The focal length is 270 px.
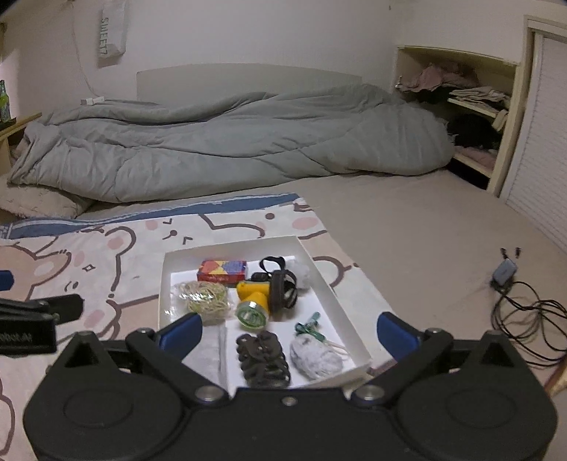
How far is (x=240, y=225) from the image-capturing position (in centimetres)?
67.2

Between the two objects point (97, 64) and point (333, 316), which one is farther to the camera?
point (97, 64)

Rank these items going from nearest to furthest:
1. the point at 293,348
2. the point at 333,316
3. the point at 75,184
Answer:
the point at 293,348, the point at 333,316, the point at 75,184

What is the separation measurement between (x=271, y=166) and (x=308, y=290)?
20.38 inches

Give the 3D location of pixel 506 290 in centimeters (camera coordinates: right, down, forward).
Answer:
(54.7, 13.8, 49.6)

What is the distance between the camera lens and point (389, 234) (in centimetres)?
69.0

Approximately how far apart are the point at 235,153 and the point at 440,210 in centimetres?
71.2

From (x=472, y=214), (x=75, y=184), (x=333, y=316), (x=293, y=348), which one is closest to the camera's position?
(x=293, y=348)

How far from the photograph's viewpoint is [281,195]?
0.833 metres

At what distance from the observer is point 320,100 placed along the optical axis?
114.4 cm

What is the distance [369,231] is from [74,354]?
27.56 inches

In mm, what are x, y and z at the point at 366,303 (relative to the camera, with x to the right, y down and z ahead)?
(146, 126, 454)

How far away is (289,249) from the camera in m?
0.578

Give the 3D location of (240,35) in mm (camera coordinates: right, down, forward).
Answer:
(-215, -953, 1077)

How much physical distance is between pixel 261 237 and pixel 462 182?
0.982 metres

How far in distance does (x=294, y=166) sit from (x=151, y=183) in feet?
1.551

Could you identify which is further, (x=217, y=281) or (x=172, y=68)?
(x=172, y=68)

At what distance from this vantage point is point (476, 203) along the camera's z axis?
889 millimetres

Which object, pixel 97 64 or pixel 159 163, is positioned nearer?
pixel 159 163

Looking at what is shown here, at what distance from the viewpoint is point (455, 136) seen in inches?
46.37

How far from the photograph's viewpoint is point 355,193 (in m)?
0.887

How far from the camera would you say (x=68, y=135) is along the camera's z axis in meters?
0.715

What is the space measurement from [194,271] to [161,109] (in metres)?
0.786
